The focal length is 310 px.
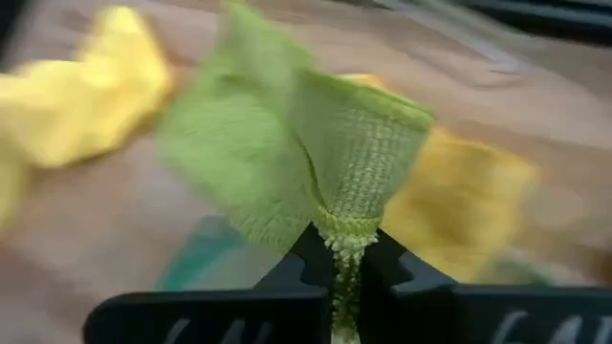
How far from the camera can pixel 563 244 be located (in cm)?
18.3

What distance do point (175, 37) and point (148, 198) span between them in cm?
16.3

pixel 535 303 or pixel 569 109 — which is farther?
pixel 569 109

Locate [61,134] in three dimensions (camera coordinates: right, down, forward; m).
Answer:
(-0.235, -0.037, 0.290)

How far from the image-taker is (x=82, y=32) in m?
0.357

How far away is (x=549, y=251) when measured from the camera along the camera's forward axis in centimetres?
18.4

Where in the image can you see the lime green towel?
[306, 154]

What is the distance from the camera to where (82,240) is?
0.970ft

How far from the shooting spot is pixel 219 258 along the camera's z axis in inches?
8.07

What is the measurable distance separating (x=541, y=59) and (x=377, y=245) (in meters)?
0.212

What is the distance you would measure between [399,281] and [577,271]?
185 mm

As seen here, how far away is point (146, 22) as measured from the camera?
327 millimetres

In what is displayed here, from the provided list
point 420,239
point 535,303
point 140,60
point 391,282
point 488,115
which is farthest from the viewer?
point 140,60

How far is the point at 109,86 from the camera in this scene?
11.67 inches

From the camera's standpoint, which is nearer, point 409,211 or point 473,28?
point 409,211

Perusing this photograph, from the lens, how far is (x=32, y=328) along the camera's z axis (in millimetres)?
292

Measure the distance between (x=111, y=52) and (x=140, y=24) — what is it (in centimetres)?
3.9

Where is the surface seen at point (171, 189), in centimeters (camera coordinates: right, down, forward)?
(-12.4, 1.5, 27.6)
